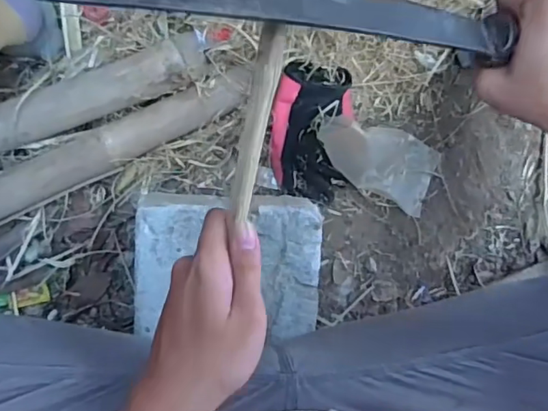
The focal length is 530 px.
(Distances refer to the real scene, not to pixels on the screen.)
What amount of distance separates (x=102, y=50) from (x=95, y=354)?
359 millimetres

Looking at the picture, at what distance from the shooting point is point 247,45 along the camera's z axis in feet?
1.965

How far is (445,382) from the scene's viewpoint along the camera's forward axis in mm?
407

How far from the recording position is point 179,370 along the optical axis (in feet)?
1.039

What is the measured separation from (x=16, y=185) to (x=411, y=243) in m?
0.481

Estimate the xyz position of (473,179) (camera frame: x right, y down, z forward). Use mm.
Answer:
(268, -35, 707)

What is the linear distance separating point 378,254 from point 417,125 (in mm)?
176

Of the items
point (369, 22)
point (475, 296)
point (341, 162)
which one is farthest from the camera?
point (341, 162)

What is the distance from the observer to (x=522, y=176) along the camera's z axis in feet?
2.355

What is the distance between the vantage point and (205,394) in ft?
1.047

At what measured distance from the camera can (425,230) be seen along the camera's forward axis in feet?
2.281

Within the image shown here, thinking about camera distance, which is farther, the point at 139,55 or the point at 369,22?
the point at 139,55

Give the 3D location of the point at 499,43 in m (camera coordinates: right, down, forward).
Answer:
(0.150, -0.108, 0.349)

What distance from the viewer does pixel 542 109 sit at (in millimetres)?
354

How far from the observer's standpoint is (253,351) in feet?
1.071

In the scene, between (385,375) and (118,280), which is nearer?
(385,375)

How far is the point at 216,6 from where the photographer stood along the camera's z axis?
278mm

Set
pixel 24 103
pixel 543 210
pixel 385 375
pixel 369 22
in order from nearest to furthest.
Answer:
pixel 369 22
pixel 385 375
pixel 24 103
pixel 543 210

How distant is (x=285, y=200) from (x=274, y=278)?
8.6 centimetres

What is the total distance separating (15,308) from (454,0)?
2.060 ft

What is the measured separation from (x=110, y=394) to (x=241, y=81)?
1.230ft

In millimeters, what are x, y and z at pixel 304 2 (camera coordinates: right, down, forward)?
(18, -118, 306)

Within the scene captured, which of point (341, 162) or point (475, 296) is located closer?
point (475, 296)
